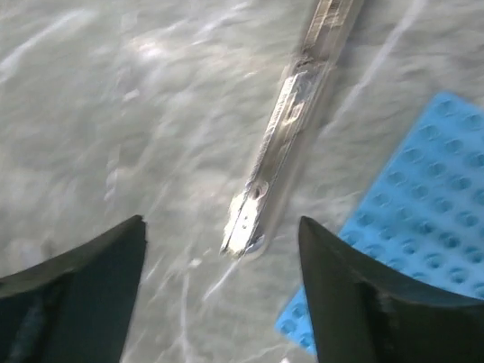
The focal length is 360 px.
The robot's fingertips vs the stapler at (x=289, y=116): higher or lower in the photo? lower
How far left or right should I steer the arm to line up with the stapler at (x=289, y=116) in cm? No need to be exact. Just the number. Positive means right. 4
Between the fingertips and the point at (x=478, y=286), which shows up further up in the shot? the fingertips
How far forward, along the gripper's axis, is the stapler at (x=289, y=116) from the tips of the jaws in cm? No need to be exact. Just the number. 9
